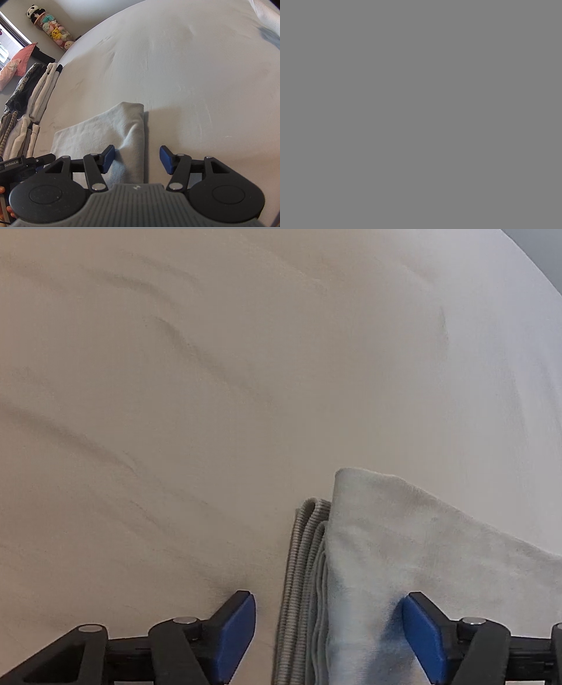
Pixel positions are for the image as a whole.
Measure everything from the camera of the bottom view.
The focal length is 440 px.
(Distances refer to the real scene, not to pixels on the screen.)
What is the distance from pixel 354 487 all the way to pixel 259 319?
0.107 m

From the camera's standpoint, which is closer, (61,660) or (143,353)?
(61,660)

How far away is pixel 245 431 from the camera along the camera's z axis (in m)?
0.191

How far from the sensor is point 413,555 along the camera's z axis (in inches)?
7.25

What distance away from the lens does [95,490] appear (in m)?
0.143

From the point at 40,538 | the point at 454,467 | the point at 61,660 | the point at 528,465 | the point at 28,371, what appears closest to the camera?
the point at 61,660

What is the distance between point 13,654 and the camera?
0.103 meters

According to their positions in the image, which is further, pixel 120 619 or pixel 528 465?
pixel 528 465

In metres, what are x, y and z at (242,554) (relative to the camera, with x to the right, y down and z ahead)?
(-0.015, 0.036, 0.162)

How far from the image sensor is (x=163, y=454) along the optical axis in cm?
16.4

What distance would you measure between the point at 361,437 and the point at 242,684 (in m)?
0.142

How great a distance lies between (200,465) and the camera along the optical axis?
0.170 meters

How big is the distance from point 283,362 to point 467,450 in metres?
0.150

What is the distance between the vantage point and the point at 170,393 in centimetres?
17.8

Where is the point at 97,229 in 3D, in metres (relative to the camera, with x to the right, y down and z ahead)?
(-0.101, -0.124, 0.198)

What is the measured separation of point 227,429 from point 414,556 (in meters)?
0.099

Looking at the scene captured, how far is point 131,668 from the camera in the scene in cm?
8.8
